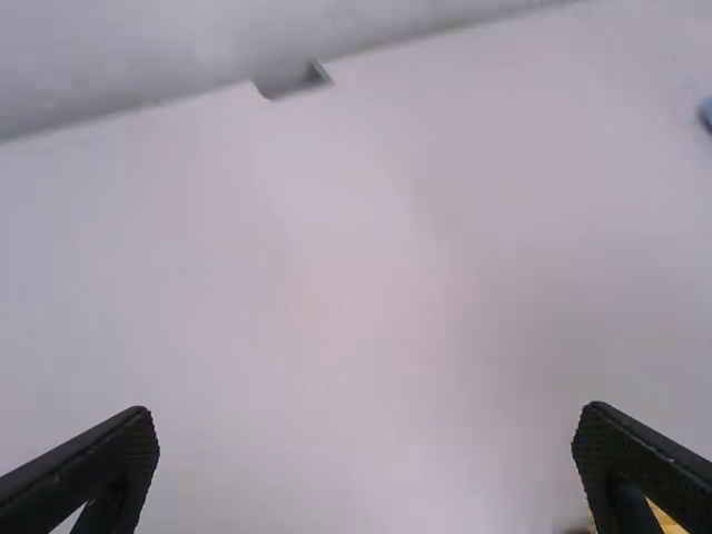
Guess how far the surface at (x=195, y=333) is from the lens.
It's roughly 0.253 m from the lens.
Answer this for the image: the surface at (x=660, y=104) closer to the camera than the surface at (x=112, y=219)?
no
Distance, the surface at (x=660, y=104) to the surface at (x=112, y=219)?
I get 0.514 m.
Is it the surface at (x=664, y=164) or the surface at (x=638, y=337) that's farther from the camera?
the surface at (x=664, y=164)
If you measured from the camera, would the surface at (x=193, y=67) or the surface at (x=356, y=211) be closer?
It looks like the surface at (x=356, y=211) is nearer.
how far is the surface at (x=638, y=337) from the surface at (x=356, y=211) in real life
Just about 0.216 m.
